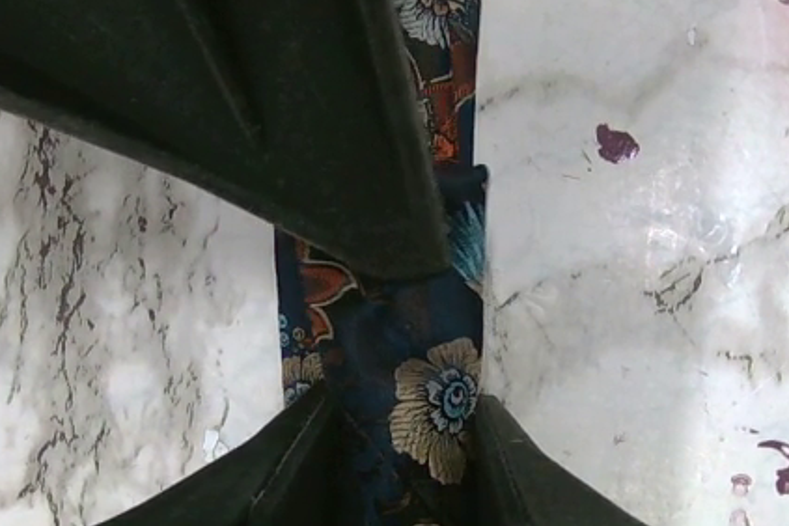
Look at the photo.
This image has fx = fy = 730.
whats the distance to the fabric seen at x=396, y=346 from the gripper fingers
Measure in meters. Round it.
0.02 meters
